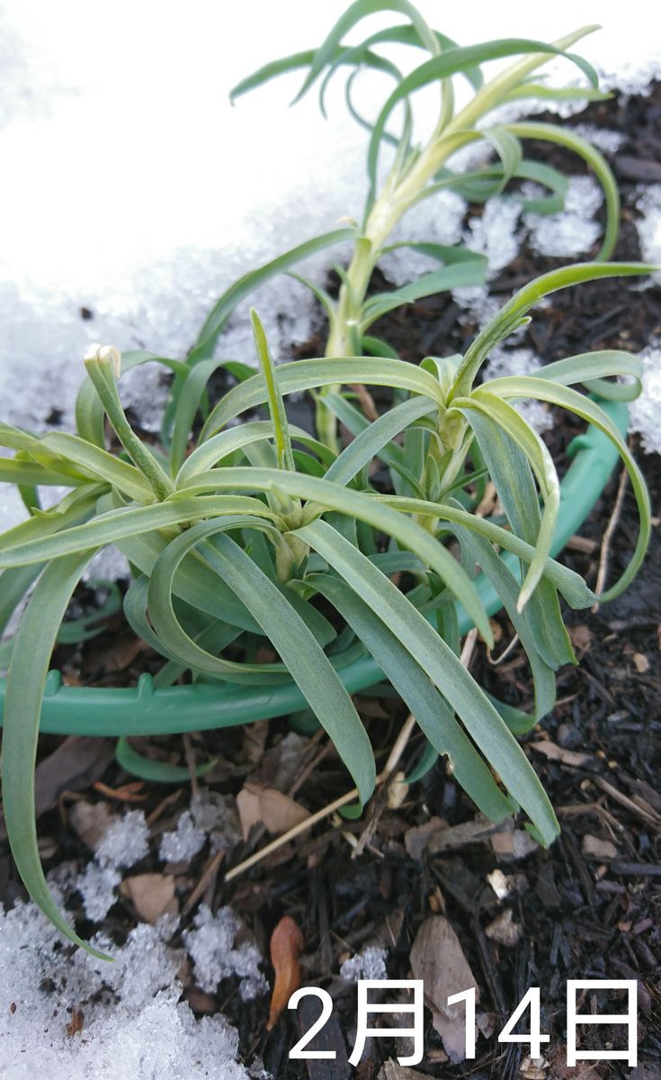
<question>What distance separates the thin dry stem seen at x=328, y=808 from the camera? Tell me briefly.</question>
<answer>22.7 centimetres, roughly.</answer>
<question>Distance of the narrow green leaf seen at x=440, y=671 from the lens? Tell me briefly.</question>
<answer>Maybe 16.4 centimetres.</answer>
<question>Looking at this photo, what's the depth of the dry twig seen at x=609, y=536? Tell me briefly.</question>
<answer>About 26.0 centimetres from the camera.</answer>
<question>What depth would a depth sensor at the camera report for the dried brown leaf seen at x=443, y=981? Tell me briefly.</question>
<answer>About 20.6 centimetres from the camera.</answer>
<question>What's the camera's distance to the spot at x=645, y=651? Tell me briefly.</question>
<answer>I'd say 24.7 centimetres.</answer>
